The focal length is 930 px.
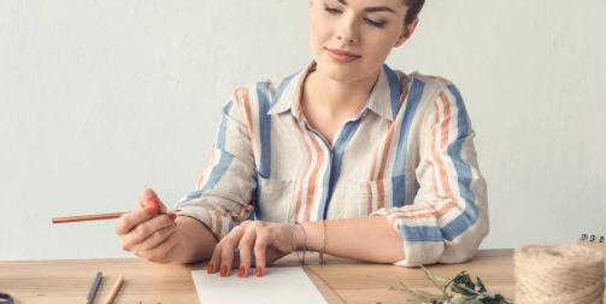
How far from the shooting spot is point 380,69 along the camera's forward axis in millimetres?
1771

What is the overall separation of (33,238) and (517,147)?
56.5 inches

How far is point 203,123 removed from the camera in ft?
8.71

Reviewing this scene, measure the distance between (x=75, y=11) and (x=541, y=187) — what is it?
145 centimetres

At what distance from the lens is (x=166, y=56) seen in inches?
103

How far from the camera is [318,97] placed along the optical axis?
1778mm

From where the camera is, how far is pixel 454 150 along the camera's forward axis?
5.42ft

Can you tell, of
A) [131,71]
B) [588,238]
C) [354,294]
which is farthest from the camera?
[131,71]

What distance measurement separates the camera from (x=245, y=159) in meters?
1.77

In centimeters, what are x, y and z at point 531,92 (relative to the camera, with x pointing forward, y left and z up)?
(275, -67, 18)

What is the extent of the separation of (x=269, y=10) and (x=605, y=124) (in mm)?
1057

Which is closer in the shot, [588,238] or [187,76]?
[588,238]

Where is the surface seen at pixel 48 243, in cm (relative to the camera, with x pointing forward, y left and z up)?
(267, 73, -26)

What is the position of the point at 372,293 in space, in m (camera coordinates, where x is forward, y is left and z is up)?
(1.24, -0.09, -0.19)

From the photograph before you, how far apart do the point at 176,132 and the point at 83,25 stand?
0.39 meters

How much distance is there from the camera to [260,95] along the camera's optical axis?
1.78 meters

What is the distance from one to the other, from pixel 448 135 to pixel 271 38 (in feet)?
3.50

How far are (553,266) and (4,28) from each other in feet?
6.62

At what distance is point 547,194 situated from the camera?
2798mm

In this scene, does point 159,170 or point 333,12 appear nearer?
point 333,12

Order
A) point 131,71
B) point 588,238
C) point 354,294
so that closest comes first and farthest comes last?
1. point 354,294
2. point 588,238
3. point 131,71

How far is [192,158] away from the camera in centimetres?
267

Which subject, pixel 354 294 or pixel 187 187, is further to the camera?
pixel 187 187
